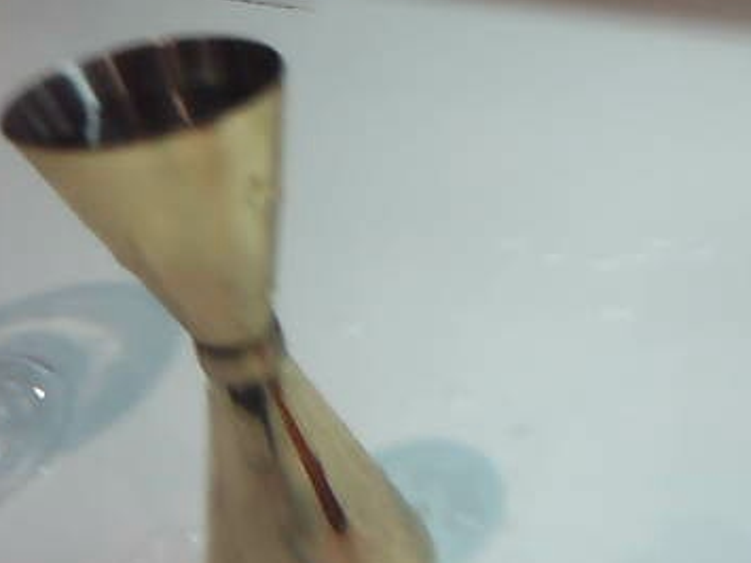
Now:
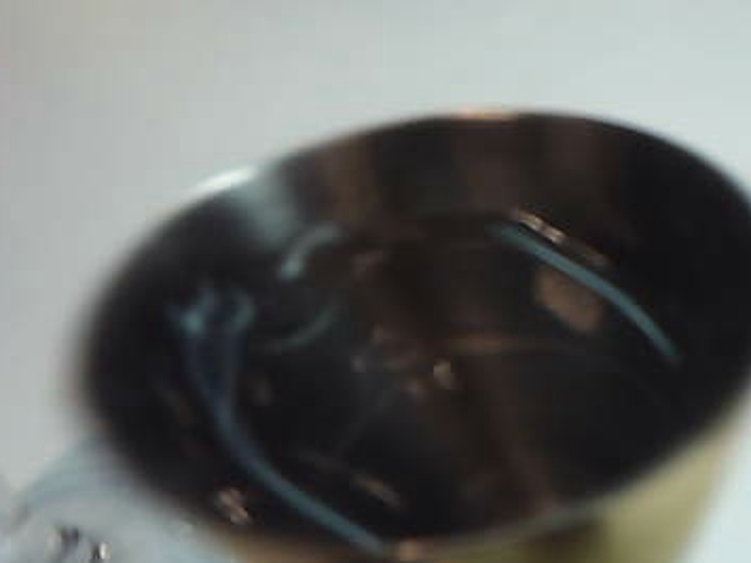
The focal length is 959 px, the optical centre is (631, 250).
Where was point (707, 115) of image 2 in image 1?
[422, 106]
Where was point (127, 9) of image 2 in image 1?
out of view
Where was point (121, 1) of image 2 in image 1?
out of view
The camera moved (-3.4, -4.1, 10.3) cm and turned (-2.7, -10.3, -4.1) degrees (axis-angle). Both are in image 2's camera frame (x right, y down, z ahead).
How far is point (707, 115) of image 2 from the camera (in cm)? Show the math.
In image 1: (422, 106)
Lens distortion: small
With the camera's turn undone = (422, 106) rotated by (2.7, 10.3, 4.1) degrees = (609, 55)
Parallax in x = 609 - 707 = -98 px
Pixels from centre = 609 - 631 = -22 px
Depth = (focal length * move right - pixels from centre * move ahead) / parallax = (959 * (-3.4) - (-22) * 10.3) / (-98) = (-3260.6 - (-226.6)) / (-98) = -3034 / (-98) = 31.0 cm
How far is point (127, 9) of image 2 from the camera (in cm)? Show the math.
In image 1: out of view, so can't triangulate
Depth by eye ≈ 44.3 cm
